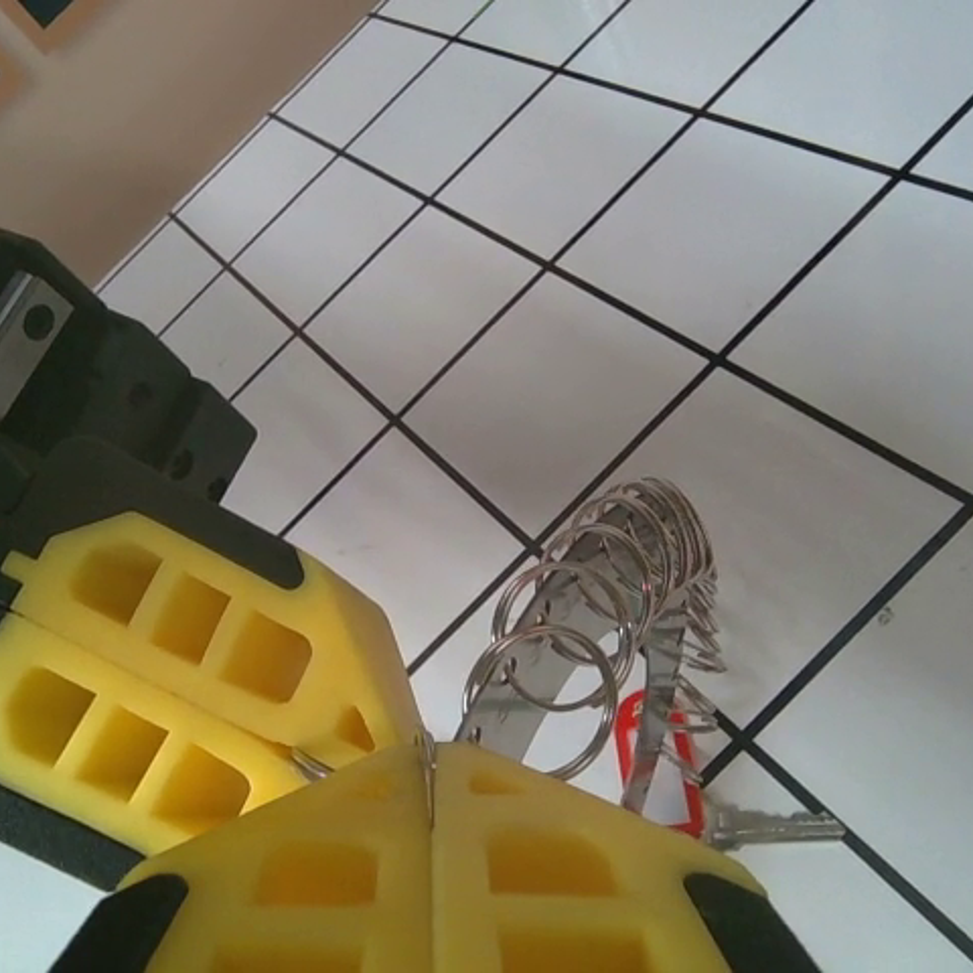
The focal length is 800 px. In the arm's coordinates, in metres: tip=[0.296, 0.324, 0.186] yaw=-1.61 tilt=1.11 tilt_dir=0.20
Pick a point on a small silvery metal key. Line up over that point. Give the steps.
Small silvery metal key: at (732, 826)
Where the gripper would land: (704, 926)
Offset right in the image ≈ 0.013 m
Offset up in the image ≈ 0.025 m
Image right, in the arm's axes = (cos(yaw), sin(yaw)) = (cos(-1.61), sin(-1.61)) = (-0.039, -0.999)
Image up, in the arm's axes = (-sin(yaw), cos(yaw)) = (0.999, -0.039)
Move = offset right * image right + offset up * image up = 0.013 * (-0.039, -0.999) + 0.025 * (0.999, -0.039) = (0.024, -0.014) m
New position = tip + move = (0.296, 0.324) + (0.024, -0.014) = (0.320, 0.310) m
Distance to move = sqrt(0.024^2 + (-0.014)^2) = 0.028 m
Lined up before moving (within 0.02 m)? 0.028 >= 0.02, so no
